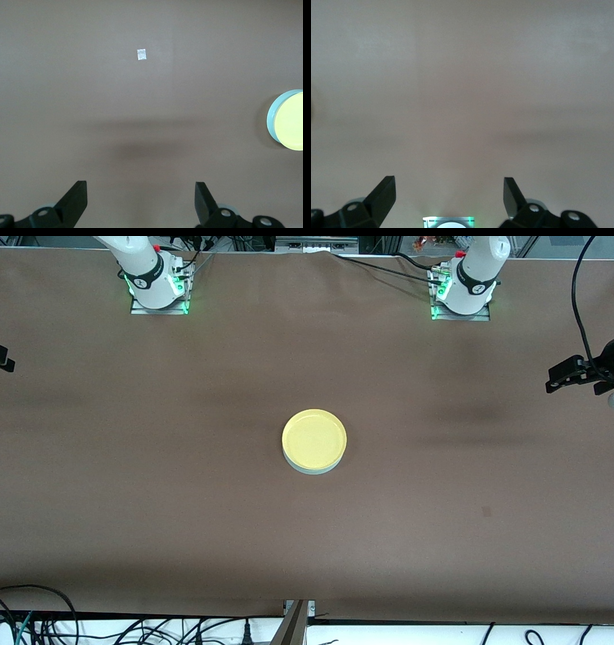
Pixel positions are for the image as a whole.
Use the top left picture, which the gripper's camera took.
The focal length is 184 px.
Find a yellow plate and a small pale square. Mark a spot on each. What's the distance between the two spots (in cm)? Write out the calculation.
Yellow plate: pixel (292, 121), depth ≈ 55.4 cm
Small pale square: pixel (141, 54), depth ≈ 53.5 cm
Gap across the image ≈ 49.9 cm
Depth gap = 55.4 - 53.5 = 1.9 cm
Straight-line distance = √(gap across the image² + depth gap²) = √(49.9² + 1.9²) = 49.9 cm
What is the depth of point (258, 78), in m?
0.560
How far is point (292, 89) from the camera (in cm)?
57.2
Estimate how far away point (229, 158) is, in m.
0.607
